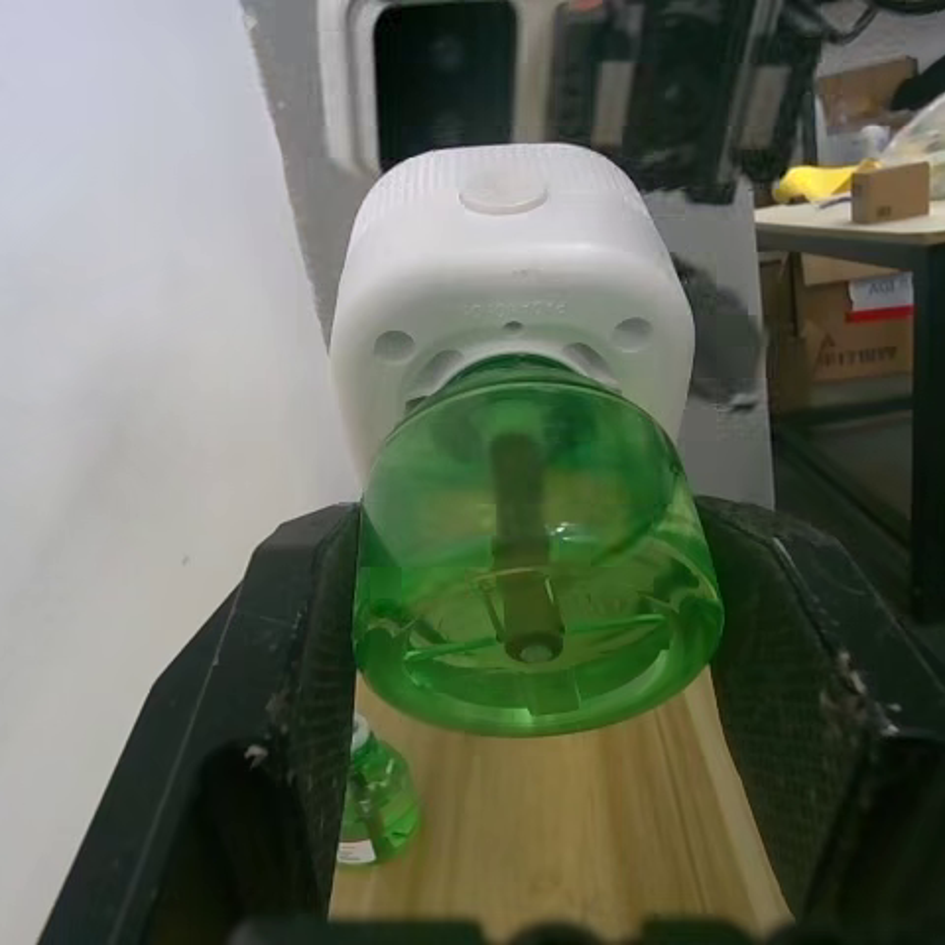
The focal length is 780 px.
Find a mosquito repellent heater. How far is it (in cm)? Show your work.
Location: (516, 274)
Opposite edges: (333, 321), (677, 280)
Apparent span = sqrt((677 - 333)**2 + (321 - 280)**2) = 346 px
Real span ~ 4.8 cm
Depth = focal length * real span / apparent span = 780 * 4.8 / 346 = 10.8 cm
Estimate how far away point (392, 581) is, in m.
0.084
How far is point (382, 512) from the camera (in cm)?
9.1
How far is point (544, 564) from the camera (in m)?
0.081
